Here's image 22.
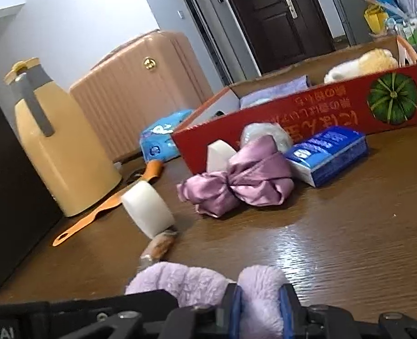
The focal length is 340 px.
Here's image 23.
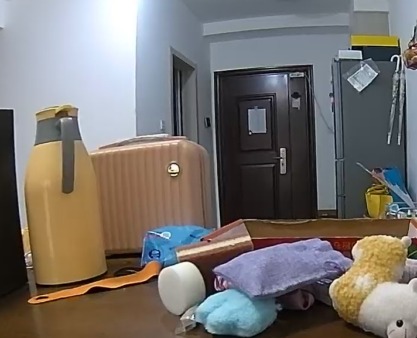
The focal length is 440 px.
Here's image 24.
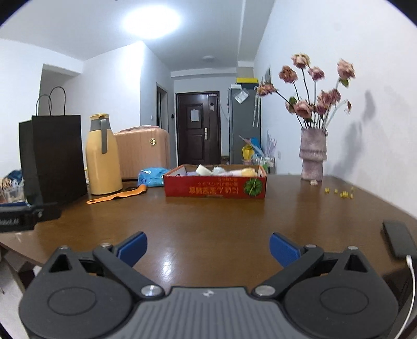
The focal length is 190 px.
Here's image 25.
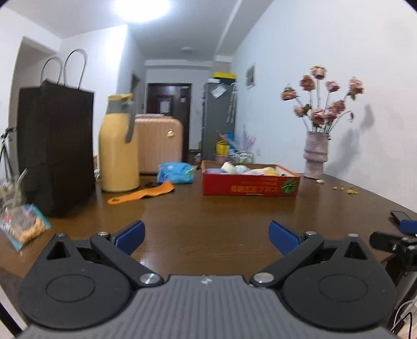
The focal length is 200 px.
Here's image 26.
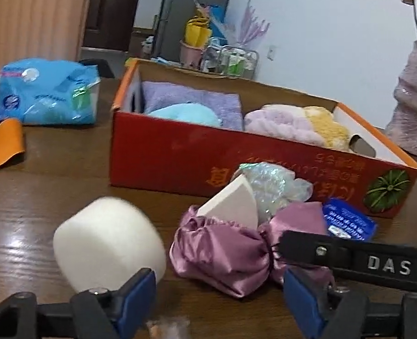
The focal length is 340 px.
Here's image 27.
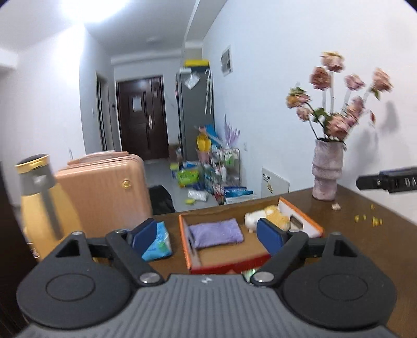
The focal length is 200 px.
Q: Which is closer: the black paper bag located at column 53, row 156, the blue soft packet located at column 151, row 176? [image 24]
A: black paper bag
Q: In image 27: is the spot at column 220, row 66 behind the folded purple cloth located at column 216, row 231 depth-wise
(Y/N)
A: Y
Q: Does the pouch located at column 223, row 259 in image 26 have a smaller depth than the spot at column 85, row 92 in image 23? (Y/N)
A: Y
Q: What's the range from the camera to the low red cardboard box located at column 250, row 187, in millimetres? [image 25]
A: 596
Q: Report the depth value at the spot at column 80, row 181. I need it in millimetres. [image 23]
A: 735
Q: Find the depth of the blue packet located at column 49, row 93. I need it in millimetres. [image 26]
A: 358
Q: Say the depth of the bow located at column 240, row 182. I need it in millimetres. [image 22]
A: 315
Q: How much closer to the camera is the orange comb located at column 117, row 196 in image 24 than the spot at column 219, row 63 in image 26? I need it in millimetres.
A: 1444
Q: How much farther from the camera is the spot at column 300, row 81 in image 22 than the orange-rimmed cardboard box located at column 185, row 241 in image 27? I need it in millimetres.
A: 120
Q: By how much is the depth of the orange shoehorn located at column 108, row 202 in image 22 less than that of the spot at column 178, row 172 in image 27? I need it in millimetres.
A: 2367
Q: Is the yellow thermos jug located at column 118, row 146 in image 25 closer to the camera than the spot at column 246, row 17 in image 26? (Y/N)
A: Y
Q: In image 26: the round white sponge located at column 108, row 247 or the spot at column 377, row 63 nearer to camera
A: round white sponge located at column 108, row 247
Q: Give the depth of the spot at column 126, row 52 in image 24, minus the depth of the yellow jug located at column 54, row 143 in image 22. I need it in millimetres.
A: 1961
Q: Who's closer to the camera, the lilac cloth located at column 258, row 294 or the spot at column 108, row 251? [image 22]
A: lilac cloth located at column 258, row 294
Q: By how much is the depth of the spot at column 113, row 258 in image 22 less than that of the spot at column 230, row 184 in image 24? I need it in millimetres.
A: 206
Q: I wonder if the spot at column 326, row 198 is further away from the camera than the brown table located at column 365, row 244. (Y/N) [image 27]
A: Y
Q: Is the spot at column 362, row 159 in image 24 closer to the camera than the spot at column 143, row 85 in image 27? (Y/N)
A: Y
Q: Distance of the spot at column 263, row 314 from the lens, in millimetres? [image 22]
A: 117
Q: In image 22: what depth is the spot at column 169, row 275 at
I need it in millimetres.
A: 164
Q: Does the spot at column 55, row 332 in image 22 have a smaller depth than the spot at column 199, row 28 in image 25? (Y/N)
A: Y
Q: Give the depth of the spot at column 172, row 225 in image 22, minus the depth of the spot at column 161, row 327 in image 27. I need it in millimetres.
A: 339
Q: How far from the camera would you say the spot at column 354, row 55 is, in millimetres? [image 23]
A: 3263
